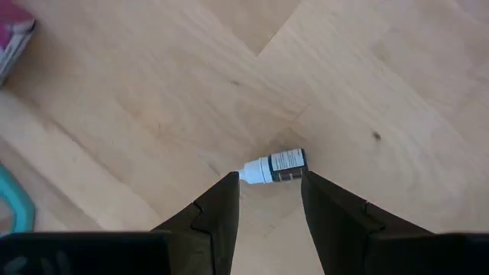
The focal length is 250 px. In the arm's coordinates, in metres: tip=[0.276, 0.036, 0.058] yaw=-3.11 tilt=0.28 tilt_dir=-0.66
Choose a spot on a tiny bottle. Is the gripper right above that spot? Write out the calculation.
Tiny bottle: at (273, 166)
Where the gripper would land: (279, 155)
Gap right in the picture ≈ -0.004 m
Gap up in the picture ≈ -0.007 m
Picture right, in the arm's axes = (cos(yaw), sin(yaw)) = (cos(-3.11), sin(-3.11)) = (-1.000, -0.032)
Picture up, in the arm's axes = (-sin(yaw), cos(yaw)) = (0.032, -1.000)
Move = gap right × picture right + gap up × picture up = -0.004 × (-1.000, -0.032) + (-0.007) × (0.032, -1.000) = (0.004, 0.007) m
New position = tip + move = (0.276, 0.036) + (0.004, 0.007) = (0.280, 0.043) m
Distance to move = √(0.004² + 0.007²) = 0.008 m
Lined up (within 0.02 m)? 0.008 < 0.02, so yes
